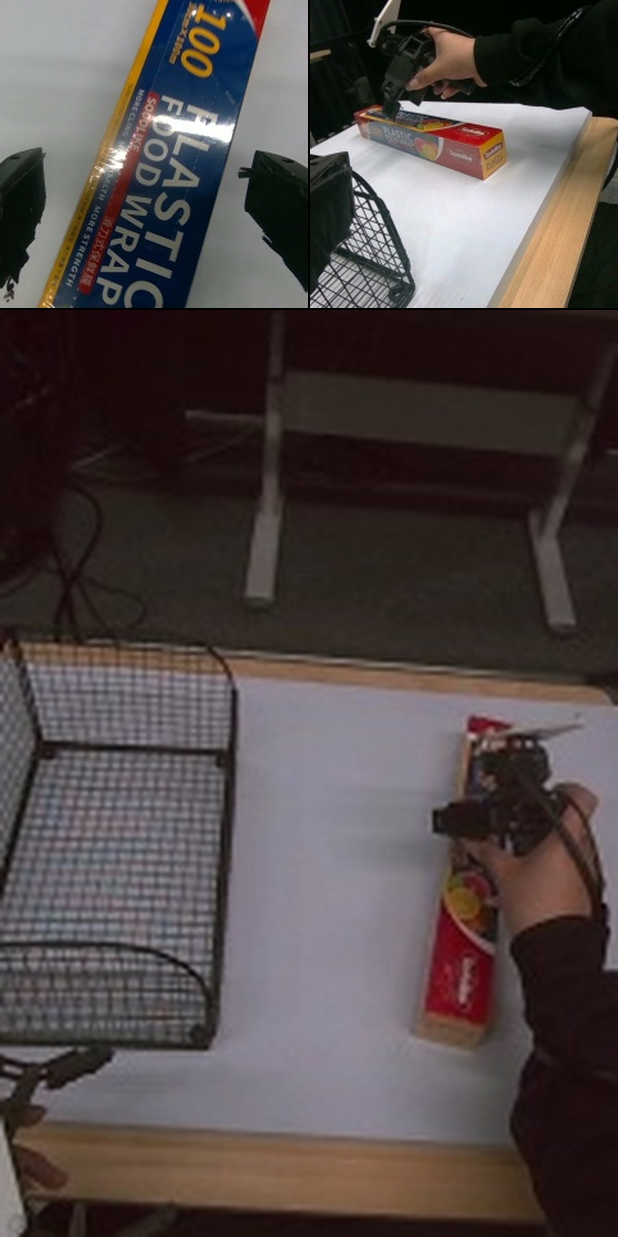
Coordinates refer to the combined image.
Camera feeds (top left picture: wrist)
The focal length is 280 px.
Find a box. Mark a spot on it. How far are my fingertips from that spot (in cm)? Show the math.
Where the fingertips would meet: pixel (139, 175), depth ~ 11.2 cm
Box: pixel (167, 192), depth ~ 11.3 cm
Forward = object depth - fingertip depth = 11.3 - 11.2 = 0.1 cm
Right of the fingertips ~ 1.1 cm
Down from the fingertips ~ 0.7 cm
Straight-line distance = sqrt(forward**2 + right**2 + down**2) = sqrt(0.1**2 + 1.1**2 + 0.7**2) = 1.3 cm
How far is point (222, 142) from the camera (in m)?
0.12
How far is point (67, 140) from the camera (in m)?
0.17
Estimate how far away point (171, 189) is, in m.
0.11
